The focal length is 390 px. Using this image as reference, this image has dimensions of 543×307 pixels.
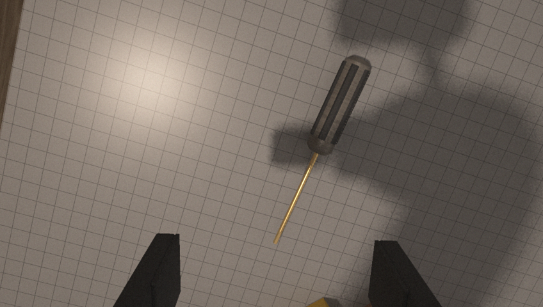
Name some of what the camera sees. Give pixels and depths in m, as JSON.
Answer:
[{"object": "screwdriver", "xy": [332, 118], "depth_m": 0.249}]

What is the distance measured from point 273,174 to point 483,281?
191mm

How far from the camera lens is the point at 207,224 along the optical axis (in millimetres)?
282

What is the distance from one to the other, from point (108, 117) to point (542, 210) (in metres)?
0.326

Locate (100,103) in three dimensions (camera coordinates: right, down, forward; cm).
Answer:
(-11.4, -3.3, 25.7)

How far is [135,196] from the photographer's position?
273 mm

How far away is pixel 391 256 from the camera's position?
114mm

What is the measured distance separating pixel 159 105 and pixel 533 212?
288mm

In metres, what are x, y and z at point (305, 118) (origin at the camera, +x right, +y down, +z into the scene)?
(0.024, -0.024, 0.268)

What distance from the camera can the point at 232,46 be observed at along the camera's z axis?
0.253 metres

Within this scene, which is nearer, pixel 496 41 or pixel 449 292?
pixel 496 41

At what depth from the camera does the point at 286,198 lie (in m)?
0.281

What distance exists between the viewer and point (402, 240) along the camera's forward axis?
29.4cm

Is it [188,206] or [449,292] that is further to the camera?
[449,292]

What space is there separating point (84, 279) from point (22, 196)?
0.247ft

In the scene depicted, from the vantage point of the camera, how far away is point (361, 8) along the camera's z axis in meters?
0.252

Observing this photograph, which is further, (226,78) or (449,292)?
(449,292)

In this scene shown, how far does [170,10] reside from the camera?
246mm
